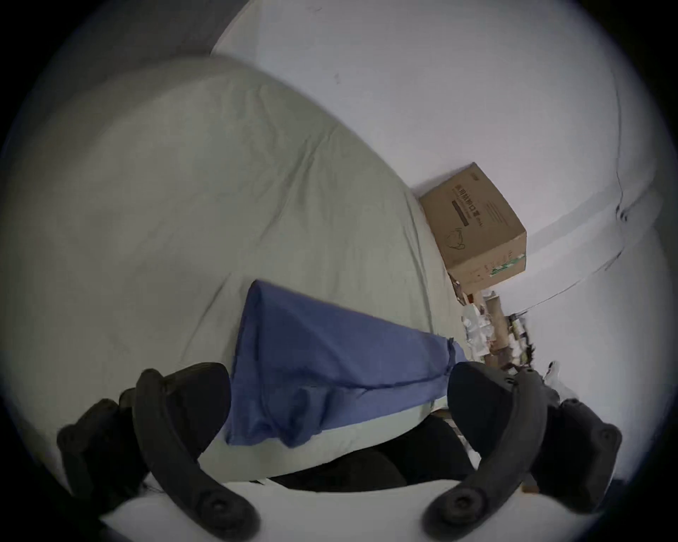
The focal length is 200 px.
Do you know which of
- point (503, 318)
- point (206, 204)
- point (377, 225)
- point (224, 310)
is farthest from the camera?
point (503, 318)

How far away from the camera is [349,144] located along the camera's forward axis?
2.296 feet

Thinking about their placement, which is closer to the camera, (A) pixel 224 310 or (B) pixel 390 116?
(A) pixel 224 310

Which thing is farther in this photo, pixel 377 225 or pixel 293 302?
pixel 377 225

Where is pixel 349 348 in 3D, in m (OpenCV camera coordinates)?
(0.013, 0.100, 0.249)

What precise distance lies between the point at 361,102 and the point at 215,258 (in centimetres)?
102.1

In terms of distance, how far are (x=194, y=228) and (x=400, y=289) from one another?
0.413m

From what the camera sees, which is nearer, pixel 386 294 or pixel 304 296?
pixel 304 296

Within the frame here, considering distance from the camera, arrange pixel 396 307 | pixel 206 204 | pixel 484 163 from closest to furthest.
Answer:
pixel 206 204, pixel 396 307, pixel 484 163

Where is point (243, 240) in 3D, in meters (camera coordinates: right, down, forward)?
(-0.113, -0.037, 0.217)

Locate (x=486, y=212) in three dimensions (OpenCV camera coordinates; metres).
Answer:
(0.814, -0.327, 0.885)

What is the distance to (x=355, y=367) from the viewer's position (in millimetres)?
241

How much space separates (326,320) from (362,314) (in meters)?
0.075

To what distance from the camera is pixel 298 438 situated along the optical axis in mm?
141

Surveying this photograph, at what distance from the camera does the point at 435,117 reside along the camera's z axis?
2.581ft

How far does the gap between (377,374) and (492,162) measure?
150.2 cm

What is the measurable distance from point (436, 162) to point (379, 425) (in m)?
1.332

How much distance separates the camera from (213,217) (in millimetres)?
198

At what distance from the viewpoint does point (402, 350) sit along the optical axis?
32.9 cm

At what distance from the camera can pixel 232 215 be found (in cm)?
21.8

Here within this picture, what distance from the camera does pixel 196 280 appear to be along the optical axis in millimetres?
161

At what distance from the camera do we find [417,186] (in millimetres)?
1210

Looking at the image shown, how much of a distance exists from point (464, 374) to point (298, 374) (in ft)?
0.525
